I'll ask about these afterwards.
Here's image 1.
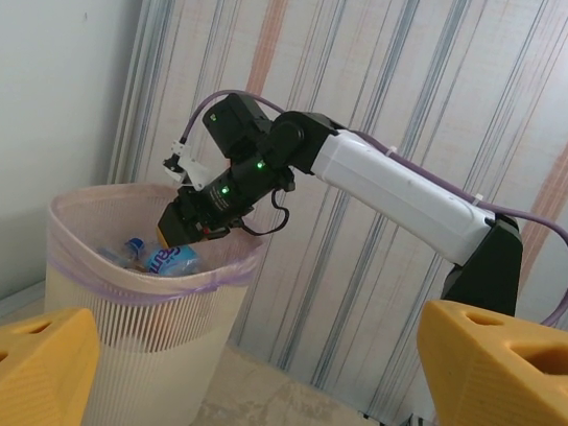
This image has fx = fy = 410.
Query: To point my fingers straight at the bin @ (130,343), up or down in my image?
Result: down
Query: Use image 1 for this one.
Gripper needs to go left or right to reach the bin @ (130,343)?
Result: left
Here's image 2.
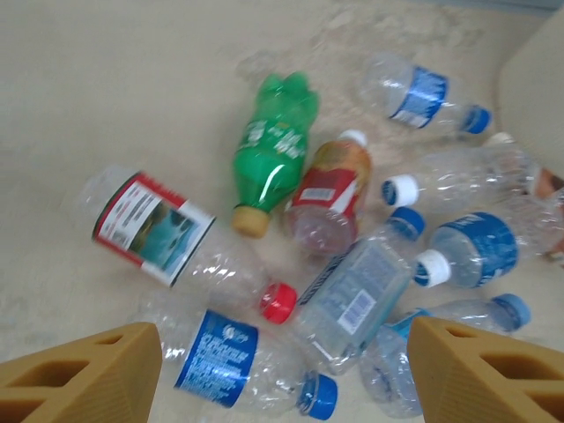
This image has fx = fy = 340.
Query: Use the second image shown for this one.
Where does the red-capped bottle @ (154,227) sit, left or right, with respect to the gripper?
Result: left
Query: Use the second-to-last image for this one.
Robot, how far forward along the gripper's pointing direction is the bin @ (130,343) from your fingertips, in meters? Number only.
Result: 0.244
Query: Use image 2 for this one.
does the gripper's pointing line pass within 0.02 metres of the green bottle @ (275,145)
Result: Yes.
